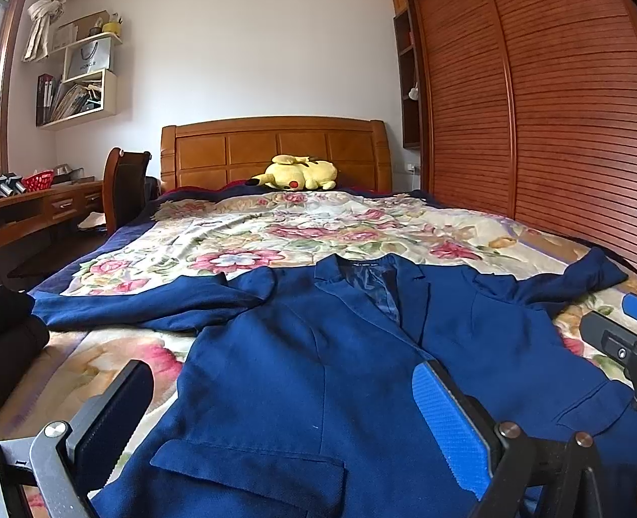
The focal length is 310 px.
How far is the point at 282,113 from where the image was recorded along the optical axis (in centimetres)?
179.2

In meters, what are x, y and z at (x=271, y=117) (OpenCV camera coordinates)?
(-0.265, -0.859, 1.735)

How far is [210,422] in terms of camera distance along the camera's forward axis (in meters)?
0.20

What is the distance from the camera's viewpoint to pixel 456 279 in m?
0.50

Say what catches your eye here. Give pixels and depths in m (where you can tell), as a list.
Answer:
- floral bedspread [290, 236]
- navy blue suit jacket [305, 367]: 0.275 m
- wooden wardrobe [542, 105]
- yellow plush toy [300, 173]: 1.599 m
- wooden headboard [275, 146]: 1.751 m

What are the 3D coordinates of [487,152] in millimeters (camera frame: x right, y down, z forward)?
(747, -466, 1158)

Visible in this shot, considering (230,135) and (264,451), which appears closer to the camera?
(264,451)

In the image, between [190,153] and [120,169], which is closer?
[120,169]

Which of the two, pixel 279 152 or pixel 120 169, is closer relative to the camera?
pixel 120 169

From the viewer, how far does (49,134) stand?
1.34 m

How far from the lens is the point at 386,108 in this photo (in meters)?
1.91

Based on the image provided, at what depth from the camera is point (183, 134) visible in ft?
5.36

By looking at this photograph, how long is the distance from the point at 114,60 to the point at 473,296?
2294 millimetres

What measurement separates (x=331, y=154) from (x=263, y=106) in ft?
1.72

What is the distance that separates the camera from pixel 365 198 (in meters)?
1.70

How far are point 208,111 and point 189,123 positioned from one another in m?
0.14

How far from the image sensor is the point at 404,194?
1.70 metres

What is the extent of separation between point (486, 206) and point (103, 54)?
7.383 feet
